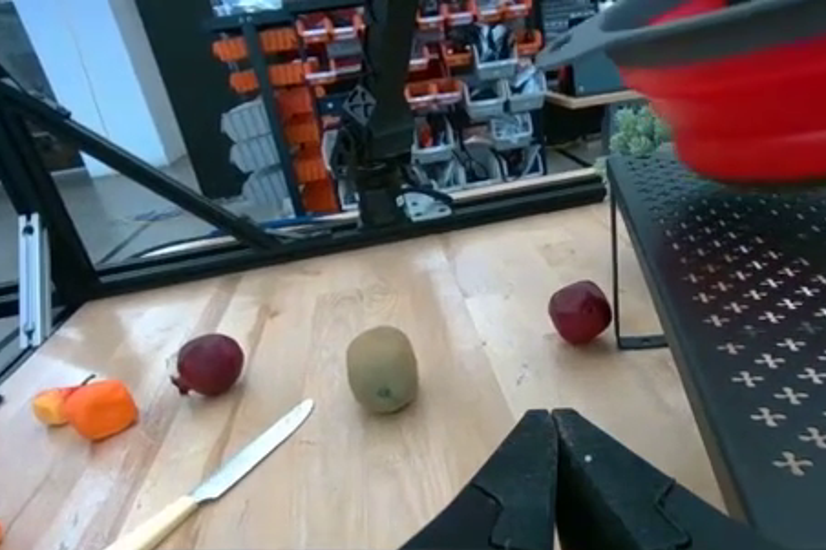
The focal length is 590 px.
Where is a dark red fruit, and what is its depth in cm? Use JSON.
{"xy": [580, 307], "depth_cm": 42.6}
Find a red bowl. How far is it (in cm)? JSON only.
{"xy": [823, 99], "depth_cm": 19.7}
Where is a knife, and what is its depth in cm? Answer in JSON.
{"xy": [141, 539], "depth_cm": 31.3}
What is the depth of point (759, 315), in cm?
17.8
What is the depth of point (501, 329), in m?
0.49
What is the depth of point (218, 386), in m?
0.44
